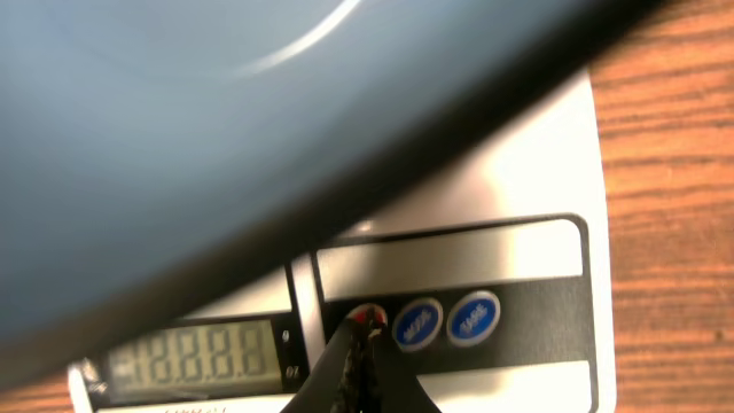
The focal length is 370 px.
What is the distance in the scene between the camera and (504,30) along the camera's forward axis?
0.104m

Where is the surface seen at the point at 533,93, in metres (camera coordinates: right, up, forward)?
(0.042, 0.029, 0.094)

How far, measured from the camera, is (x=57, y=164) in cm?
11.4

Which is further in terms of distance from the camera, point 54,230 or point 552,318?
point 54,230

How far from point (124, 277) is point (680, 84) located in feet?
0.558

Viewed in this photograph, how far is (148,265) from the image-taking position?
0.108 m

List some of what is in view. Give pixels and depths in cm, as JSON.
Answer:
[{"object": "red button", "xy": [367, 316], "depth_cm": 9.6}, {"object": "flat white scale", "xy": [516, 162], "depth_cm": 9.1}]

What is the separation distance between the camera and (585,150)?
0.089 meters

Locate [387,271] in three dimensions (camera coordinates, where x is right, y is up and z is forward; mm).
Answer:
(5, -16, 95)

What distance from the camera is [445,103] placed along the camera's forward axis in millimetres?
103

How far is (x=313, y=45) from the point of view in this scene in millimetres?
107

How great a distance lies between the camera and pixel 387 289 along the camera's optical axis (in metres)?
0.095

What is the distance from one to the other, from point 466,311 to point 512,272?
15mm

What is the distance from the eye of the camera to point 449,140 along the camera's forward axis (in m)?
0.096

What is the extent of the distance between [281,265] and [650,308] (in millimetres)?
106
